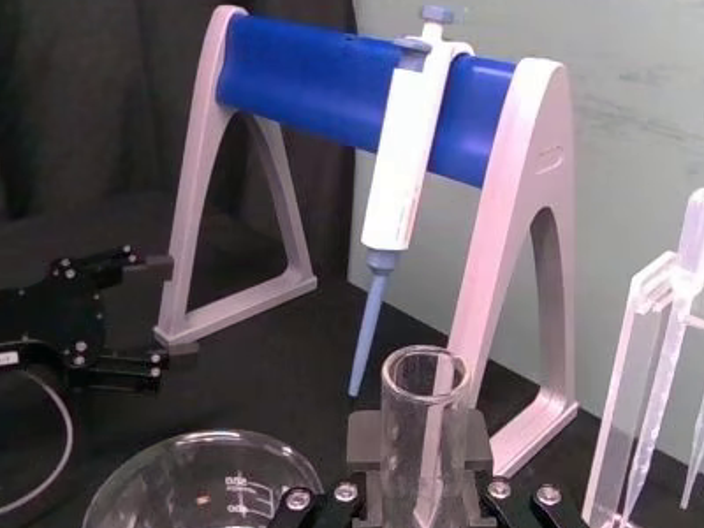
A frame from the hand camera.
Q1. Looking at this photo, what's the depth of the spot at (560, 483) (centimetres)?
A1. 47.7 centimetres

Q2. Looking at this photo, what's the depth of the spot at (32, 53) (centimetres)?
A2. 77.7 centimetres

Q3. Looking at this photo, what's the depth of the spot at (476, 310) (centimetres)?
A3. 38.5 centimetres

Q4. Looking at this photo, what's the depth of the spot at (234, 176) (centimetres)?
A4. 102.1 centimetres

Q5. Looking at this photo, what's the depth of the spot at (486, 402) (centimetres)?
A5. 55.3 centimetres

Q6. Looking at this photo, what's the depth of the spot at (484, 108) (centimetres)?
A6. 37.6 centimetres

